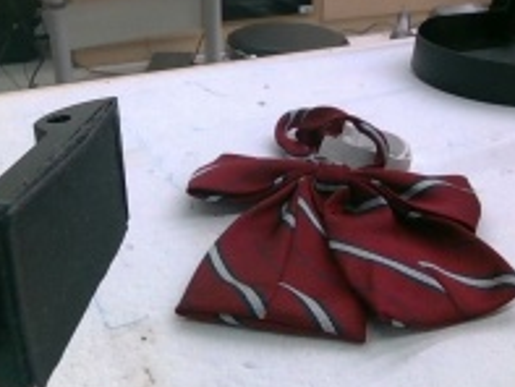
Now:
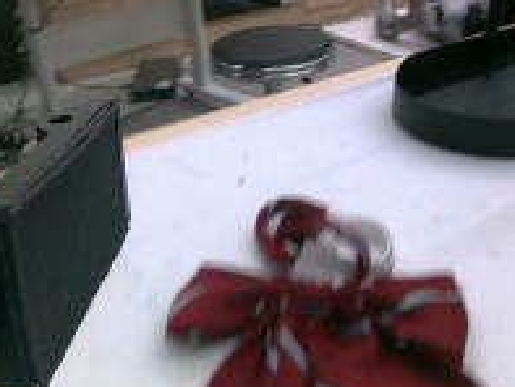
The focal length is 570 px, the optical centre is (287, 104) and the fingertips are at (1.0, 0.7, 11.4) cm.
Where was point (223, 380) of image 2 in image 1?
[240, 232]
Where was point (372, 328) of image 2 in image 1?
[387, 204]
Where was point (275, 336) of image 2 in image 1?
[292, 205]
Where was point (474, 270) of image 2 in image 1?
[487, 179]
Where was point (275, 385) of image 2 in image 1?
[291, 240]
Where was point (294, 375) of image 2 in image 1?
[310, 232]
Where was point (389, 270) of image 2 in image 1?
[406, 165]
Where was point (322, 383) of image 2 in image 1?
[337, 241]
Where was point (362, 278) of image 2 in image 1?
[379, 167]
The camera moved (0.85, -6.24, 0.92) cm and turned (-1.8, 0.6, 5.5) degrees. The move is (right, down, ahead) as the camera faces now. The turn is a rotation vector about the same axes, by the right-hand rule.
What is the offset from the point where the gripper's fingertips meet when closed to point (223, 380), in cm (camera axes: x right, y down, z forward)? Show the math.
Match in image 1: (240, 232)
Lens distortion: small
Without the rotation = (240, 232) rotated by (1.8, -0.6, -5.5) degrees = (246, 218)
Shift in y = 218 - 380 = -162 px
Pixels from centre = 218 - 104 = 114 px
Depth = (focal length × move down - pixels from centre × move ahead) / shift = (570 × (-6.24) - 114 × 0.92) / (-162) = (-3556.8 - 104.88) / (-162) = -3661.68 / (-162) = 22.6 cm
Right of the camera = (x - centre x) × depth / focal length = (223 - 287) × 22.6 / 570 = -2.5 cm
Down from the camera = (y - centre y) × depth / focal length = (380 - 104) × 22.6 / 570 = 10.9 cm
From the fingertips = (right, down, depth) - fingertips = (-2.5, 10.9, 22.6) - (1.0, 0.7, 11.4) = (-3.5, 10.2, 11.2) cm
If I closed now, would that point be between the fingertips? no
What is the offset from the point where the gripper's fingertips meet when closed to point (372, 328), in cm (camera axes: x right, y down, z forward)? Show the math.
Match in image 1: (387, 204)
Lens distortion: small
Without the rotation = (387, 204) rotated by (1.8, -0.6, -5.5) degrees = (389, 176)
Shift in y = 176 - 328 = -152 px
Pixels from centre = 176 - 104 = 72 px
Depth = (focal length × move down - pixels from centre × move ahead) / shift = (570 × (-6.24) - 72 × 0.92) / (-152) = (-3556.8 - 66.24) / (-152) = -3623.04 / (-152) = 23.8 cm
Right of the camera = (x - centre x) × depth / focal length = (372 - 287) × 23.8 / 570 = 3.5 cm
Down from the camera = (y - centre y) × depth / focal length = (328 - 104) × 23.8 / 570 = 9.4 cm
From the fingertips = (right, down, depth) - fingertips = (3.5, 9.4, 23.8) - (1.0, 0.7, 11.4) = (2.5, 8.7, 12.4) cm
If I closed now, would that point be between the fingertips? no
